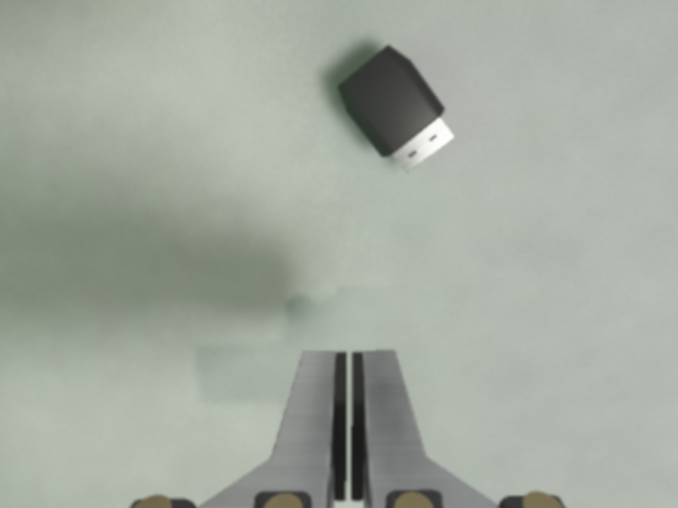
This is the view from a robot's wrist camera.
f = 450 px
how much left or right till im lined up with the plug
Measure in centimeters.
right: 1.1
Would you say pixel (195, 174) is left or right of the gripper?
left
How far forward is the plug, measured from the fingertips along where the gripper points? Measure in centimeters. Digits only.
3.0
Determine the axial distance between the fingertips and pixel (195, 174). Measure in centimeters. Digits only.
4.0
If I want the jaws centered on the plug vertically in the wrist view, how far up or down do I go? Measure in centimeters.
up: 5.4
